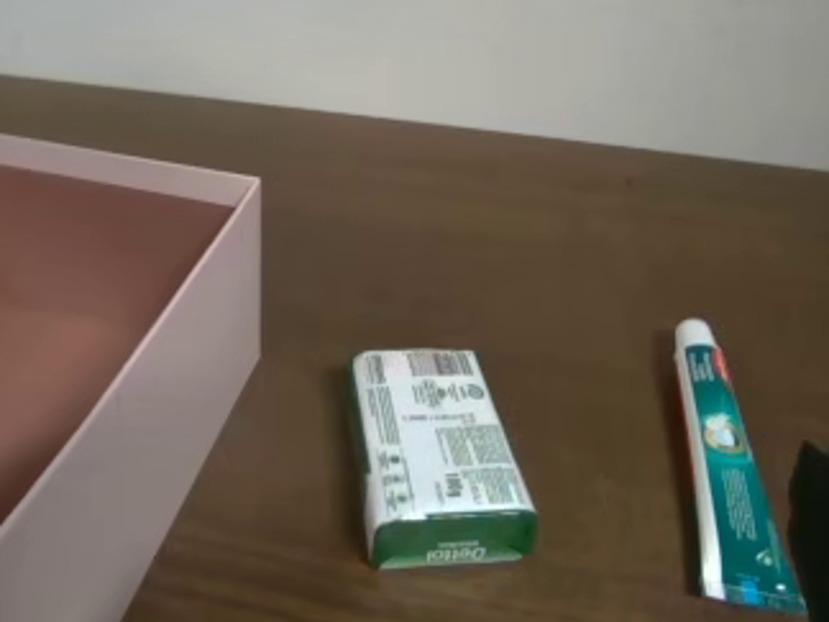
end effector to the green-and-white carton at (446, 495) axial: 0.14 metres
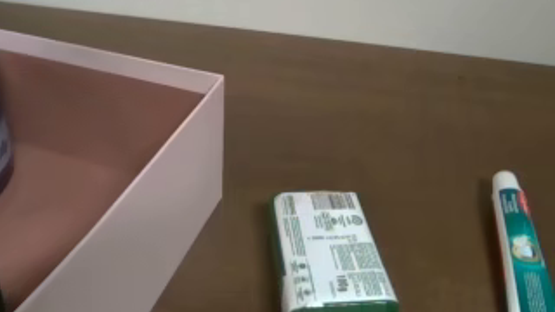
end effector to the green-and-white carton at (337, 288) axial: 0.14 metres
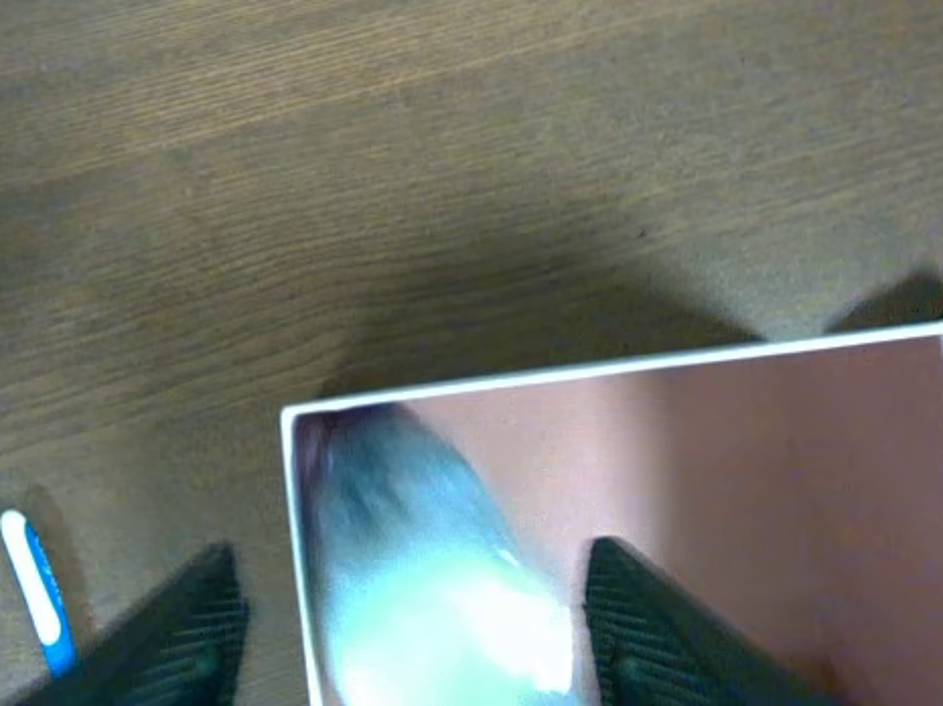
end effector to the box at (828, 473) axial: 0.13 metres
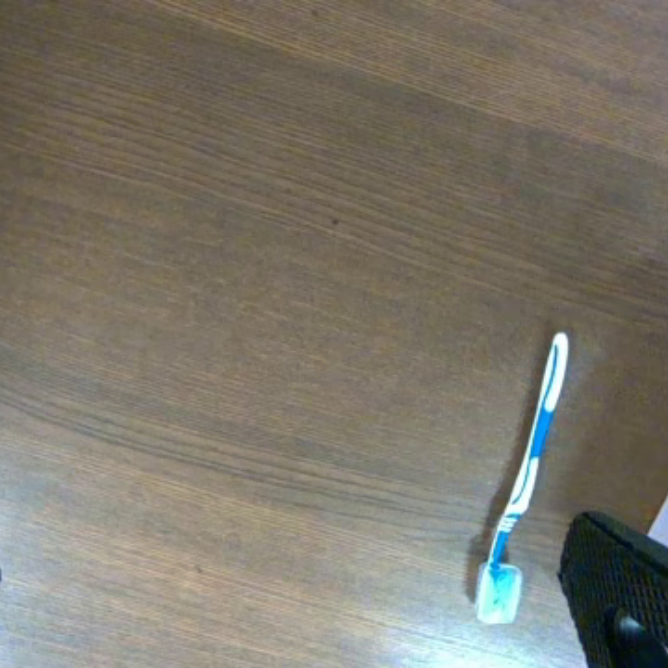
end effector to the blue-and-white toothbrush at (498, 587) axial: 0.21 metres
